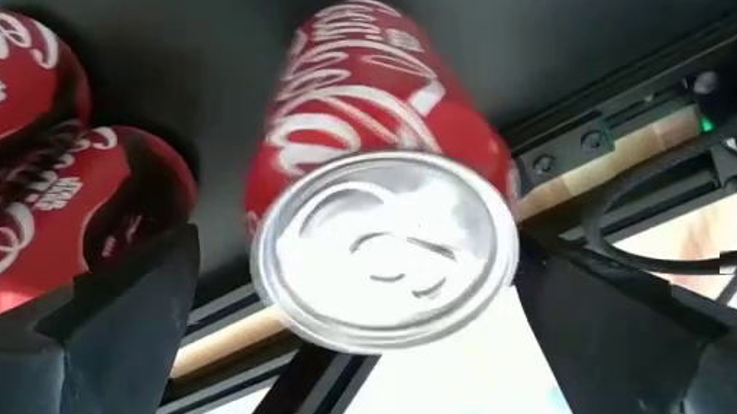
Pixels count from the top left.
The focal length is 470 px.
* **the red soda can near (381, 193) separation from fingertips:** 22 mm
